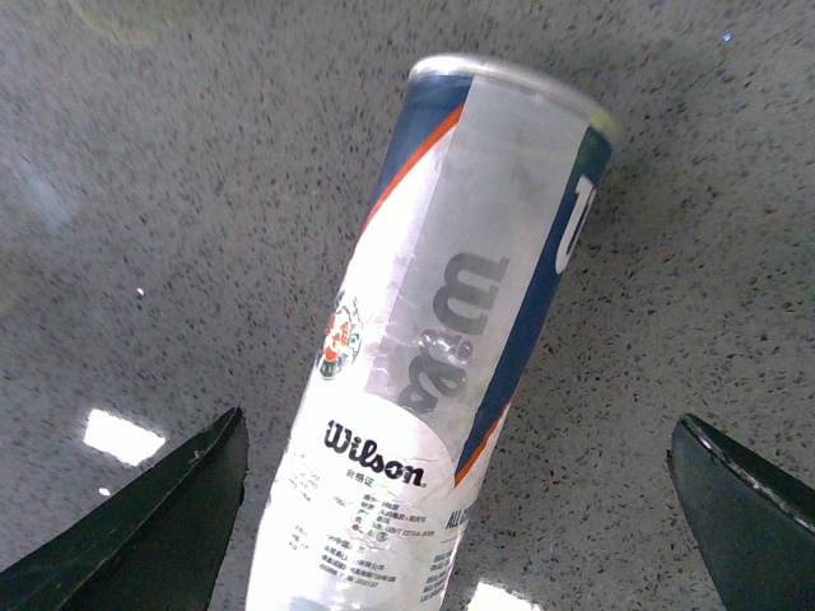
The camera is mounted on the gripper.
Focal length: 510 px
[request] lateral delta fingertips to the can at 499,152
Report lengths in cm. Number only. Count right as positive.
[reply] 1.8
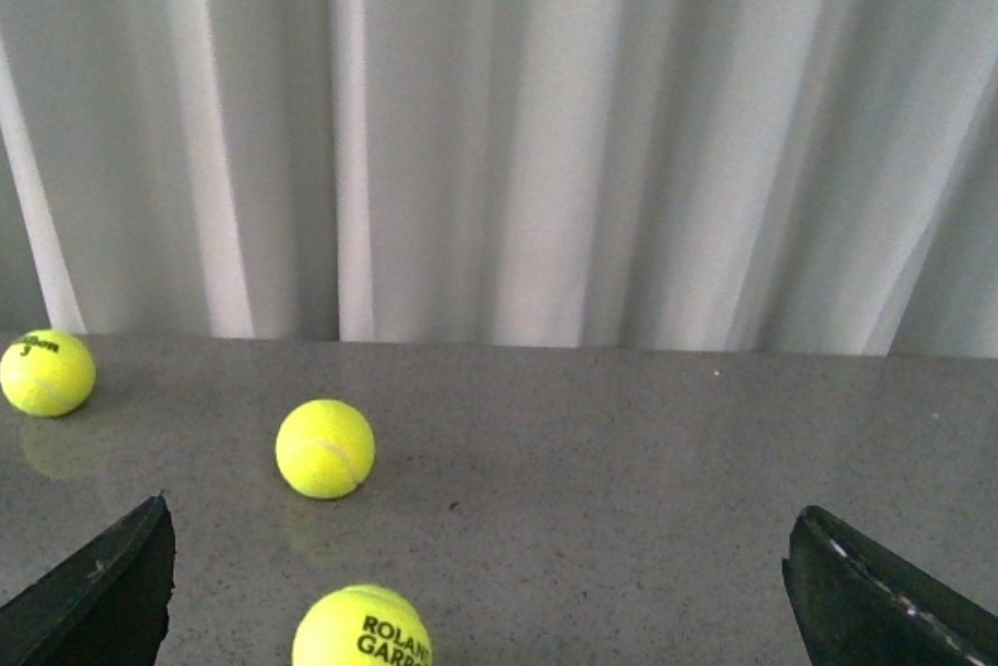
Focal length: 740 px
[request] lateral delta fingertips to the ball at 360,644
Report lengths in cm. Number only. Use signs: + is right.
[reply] -3.0
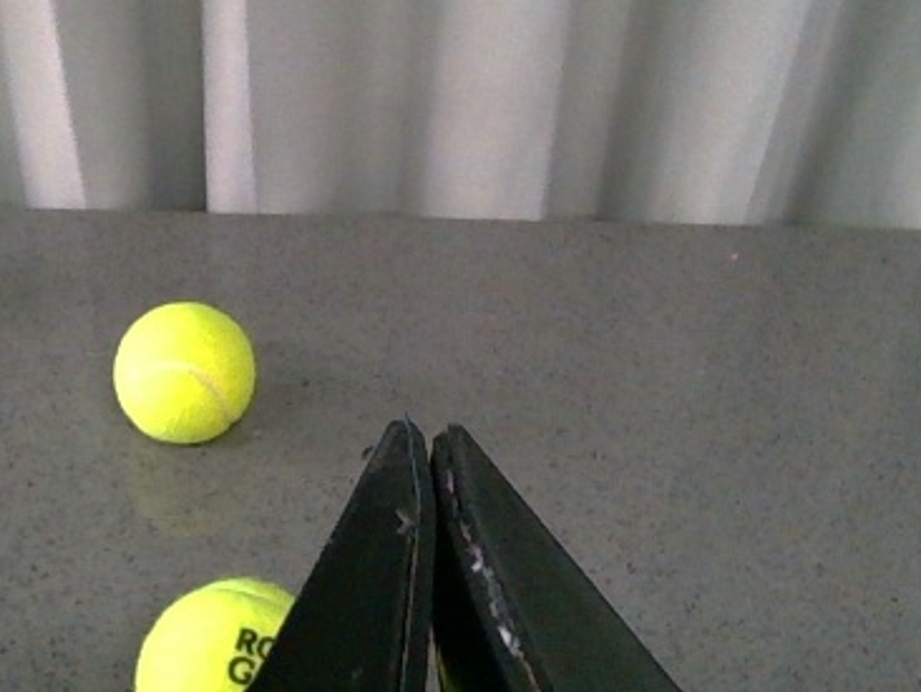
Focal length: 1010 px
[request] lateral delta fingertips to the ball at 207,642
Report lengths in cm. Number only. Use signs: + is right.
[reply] -4.5
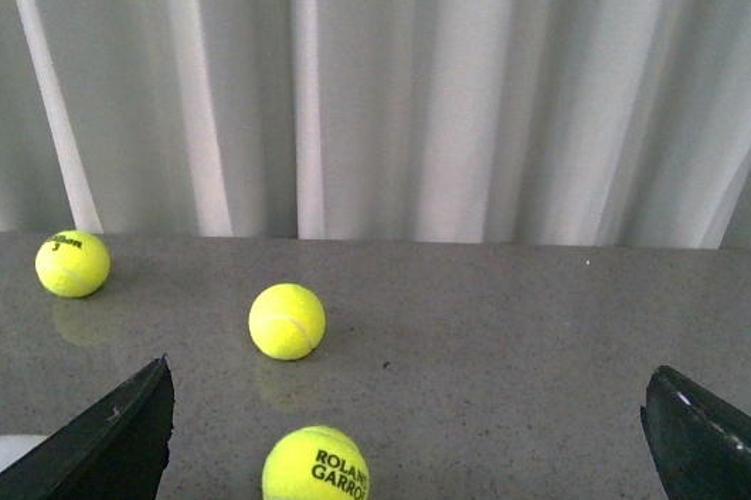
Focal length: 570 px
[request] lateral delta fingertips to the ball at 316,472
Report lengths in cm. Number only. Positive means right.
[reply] -3.0
